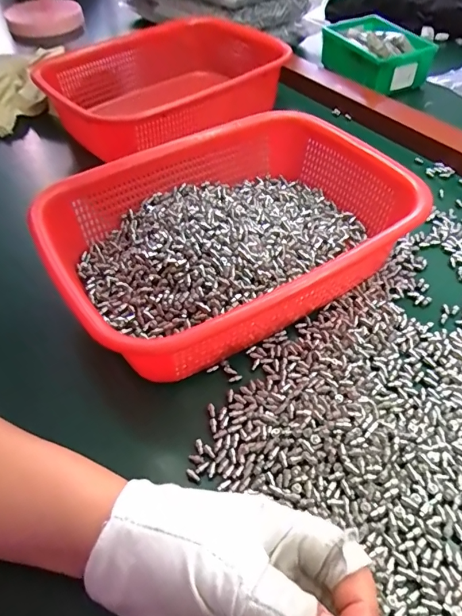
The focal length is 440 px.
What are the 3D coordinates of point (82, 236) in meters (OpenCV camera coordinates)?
(-0.132, -0.063, 0.391)

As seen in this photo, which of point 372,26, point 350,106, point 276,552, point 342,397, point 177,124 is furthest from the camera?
point 372,26

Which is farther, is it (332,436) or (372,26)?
(372,26)

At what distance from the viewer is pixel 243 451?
28.3 centimetres

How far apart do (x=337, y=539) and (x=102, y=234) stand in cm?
31.4

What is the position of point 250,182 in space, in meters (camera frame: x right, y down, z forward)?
(0.020, -0.132, 0.463)

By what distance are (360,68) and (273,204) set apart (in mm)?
302

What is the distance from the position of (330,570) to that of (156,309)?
210 millimetres

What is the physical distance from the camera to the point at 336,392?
307 mm

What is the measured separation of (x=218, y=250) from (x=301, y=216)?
0.118 metres

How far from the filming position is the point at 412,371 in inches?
12.71

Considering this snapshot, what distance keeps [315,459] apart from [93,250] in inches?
10.16

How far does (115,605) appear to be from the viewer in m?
0.188

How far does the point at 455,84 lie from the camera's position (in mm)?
618

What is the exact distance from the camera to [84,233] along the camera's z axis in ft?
1.287

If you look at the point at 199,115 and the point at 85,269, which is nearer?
the point at 85,269

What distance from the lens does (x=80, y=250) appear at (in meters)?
0.393

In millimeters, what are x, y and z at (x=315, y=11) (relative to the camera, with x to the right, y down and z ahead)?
(142, -498, 741)

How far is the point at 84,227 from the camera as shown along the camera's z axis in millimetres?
390

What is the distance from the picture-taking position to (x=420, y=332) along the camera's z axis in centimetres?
34.4

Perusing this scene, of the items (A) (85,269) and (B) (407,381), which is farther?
(A) (85,269)

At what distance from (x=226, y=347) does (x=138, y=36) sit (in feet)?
1.623

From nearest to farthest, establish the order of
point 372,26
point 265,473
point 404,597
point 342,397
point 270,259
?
1. point 404,597
2. point 265,473
3. point 342,397
4. point 270,259
5. point 372,26
